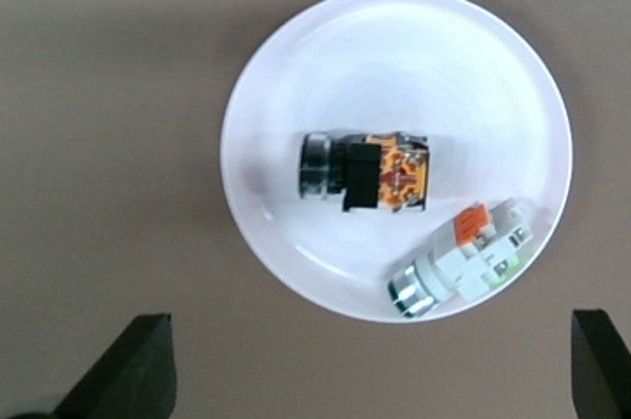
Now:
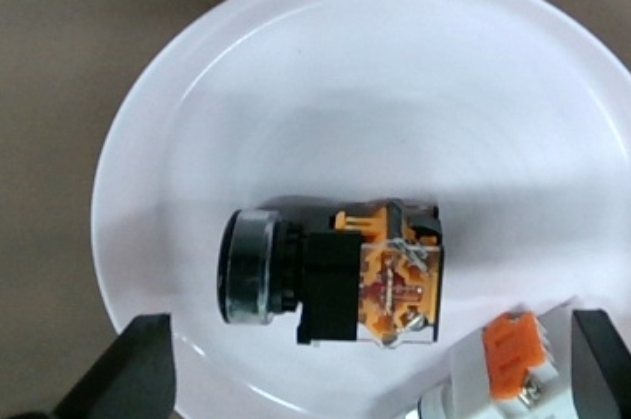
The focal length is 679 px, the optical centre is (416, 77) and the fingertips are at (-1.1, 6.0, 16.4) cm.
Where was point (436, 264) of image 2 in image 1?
[424, 161]
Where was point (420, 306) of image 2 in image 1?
[415, 188]
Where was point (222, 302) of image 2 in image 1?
[301, 185]
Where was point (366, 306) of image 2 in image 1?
[383, 187]
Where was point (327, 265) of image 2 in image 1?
[361, 160]
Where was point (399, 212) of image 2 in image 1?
[403, 135]
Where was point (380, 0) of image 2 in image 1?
[392, 10]
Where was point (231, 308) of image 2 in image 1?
[306, 188]
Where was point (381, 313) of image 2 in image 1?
[392, 193]
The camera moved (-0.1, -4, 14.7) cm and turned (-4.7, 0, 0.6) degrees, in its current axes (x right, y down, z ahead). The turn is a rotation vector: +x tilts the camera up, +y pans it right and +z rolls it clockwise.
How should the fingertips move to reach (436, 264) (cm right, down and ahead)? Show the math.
Same point in image 1: (424, 161)
Lens distortion: small
Without the rotation = (424, 161) rotated by (4.7, 0, -0.6) degrees = (425, 105)
Parallax in y = 105 − 264 = -159 px
Pixels from centre = 105 − 77 = 28 px
Depth = (focal length × move down − pixels from centre × move ahead) ÷ parallax = (679 × (-4) − 28 × 14.7) ÷ (-159) = (-2716 − 411.6) ÷ (-159) = -3127.6 ÷ (-159) = 19.7 cm
Right of the camera = (x − centre x) × depth ÷ focal length = (436 − 416) × 19.7 ÷ 679 = 0.6 cm
Down from the camera = (y − centre y) × depth ÷ focal length = (264 − 77) × 19.7 ÷ 679 = 5.4 cm
Offset = (right, down, depth) − fingertips = (0.6, 5.4, 19.7) − (-1.1, 6.0, 16.4) = (1.7, -0.6, 3.3) cm
Between the fingers? no
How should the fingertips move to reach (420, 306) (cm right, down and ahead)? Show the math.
Same point in image 1: (415, 188)
Lens distortion: small
Without the rotation = (415, 188) rotated by (4.7, 0, -0.6) degrees = (416, 131)
Parallax in y = 131 − 306 = -175 px
Pixels from centre = 131 − 77 = 54 px
Depth = (focal length × move down − pixels from centre × move ahead) ÷ parallax = (679 × (-4) − 54 × 14.7) ÷ (-175) = (-2716 − 793.8) ÷ (-175) = -3509.8 ÷ (-175) = 20.1 cm
Right of the camera = (x − centre x) × depth ÷ focal length = (420 − 416) × 20.1 ÷ 679 = 0.1 cm
Down from the camera = (y − centre y) × depth ÷ focal length = (306 − 77) × 20.1 ÷ 679 = 6.8 cm
Offset = (right, down, depth) − fingertips = (0.1, 6.8, 20.1) − (-1.1, 6.0, 16.4) = (1.2, 0.8, 3.7) cm
Between the fingers? no
